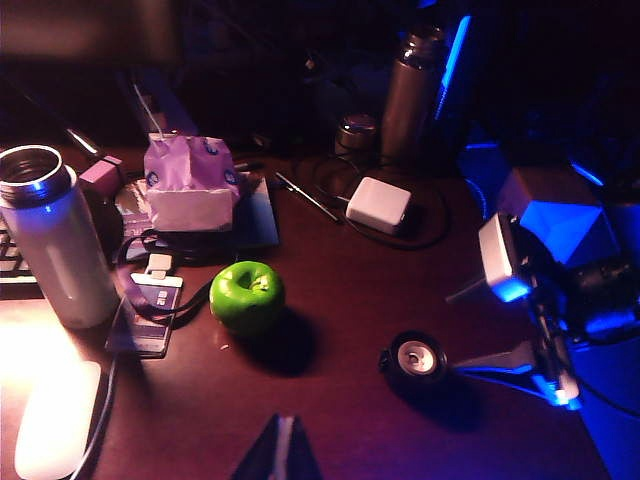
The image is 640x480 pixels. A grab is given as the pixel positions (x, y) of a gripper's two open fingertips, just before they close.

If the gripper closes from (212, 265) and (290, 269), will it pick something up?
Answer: No

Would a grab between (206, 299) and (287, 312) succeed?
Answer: Yes

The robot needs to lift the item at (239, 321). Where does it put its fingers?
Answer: [[206, 303], [289, 298]]

